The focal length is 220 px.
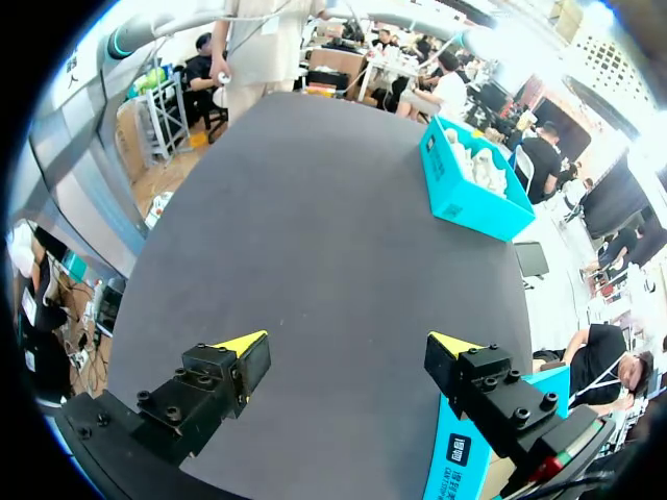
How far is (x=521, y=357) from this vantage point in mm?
385

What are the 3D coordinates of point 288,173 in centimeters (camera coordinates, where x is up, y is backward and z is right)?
(20.0, -48.8, -14.6)

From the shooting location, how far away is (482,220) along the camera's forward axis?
505 mm

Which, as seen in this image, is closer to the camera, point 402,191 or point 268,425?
point 268,425

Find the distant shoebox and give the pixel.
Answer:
[474,182]

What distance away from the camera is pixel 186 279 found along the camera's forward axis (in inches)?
12.48

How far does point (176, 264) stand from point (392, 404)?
46.3cm

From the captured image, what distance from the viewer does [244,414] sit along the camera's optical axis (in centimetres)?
24.3

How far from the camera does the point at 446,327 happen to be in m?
0.387

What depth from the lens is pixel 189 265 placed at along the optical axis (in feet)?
1.085

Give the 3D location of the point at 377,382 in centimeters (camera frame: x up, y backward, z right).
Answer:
(-20.7, -31.5, 4.7)

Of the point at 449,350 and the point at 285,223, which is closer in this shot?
the point at 449,350

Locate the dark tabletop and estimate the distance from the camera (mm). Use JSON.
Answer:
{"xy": [312, 229], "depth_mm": 426}

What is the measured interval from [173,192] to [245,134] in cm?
124.0

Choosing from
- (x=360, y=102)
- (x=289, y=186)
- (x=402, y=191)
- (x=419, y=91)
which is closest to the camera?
(x=289, y=186)

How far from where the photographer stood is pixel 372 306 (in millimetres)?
377

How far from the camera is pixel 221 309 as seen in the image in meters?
0.313

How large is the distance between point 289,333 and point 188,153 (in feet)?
6.824

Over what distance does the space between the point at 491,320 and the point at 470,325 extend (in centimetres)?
7.5
